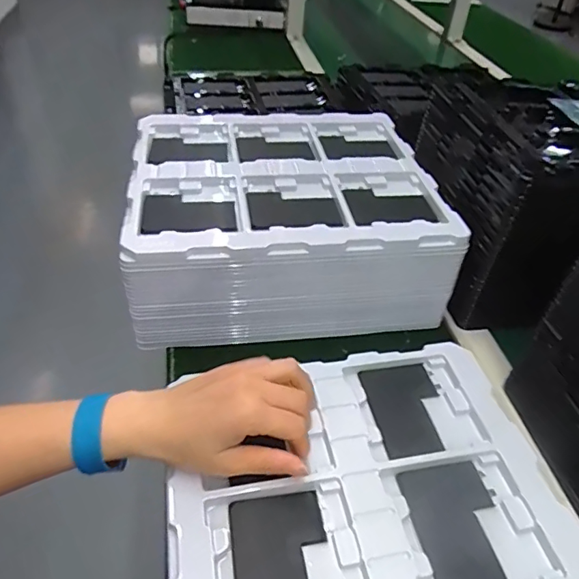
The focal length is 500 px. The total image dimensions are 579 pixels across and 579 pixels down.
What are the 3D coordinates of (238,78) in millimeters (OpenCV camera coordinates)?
(-84, -350, 829)

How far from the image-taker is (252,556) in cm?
33.4

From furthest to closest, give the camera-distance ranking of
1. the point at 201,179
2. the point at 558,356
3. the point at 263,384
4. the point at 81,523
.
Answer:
the point at 81,523 → the point at 201,179 → the point at 558,356 → the point at 263,384

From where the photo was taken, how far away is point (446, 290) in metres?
0.50

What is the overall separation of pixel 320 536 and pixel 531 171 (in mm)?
335

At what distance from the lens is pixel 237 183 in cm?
51.7

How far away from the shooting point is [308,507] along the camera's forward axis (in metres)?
0.36

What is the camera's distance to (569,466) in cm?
40.3

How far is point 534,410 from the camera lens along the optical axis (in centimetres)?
44.7

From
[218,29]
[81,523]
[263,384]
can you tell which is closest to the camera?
[263,384]

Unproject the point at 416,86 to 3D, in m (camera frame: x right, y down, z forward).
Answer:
(0.207, -0.331, 0.817)

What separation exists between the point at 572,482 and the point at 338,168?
0.37 metres

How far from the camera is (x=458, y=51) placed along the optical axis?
1.36m

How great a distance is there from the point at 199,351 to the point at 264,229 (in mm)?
143

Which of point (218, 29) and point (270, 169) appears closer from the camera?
point (270, 169)

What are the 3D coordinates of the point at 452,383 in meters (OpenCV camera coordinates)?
(0.146, 0.084, 0.448)

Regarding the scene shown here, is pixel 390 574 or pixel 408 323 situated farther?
pixel 408 323

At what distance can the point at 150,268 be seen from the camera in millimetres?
436

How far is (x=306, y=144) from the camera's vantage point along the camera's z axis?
0.61 m

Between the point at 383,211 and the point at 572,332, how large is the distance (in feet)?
0.69

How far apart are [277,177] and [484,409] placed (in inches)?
11.90

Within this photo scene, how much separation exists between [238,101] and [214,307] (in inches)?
16.65

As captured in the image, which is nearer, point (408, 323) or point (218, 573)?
point (218, 573)
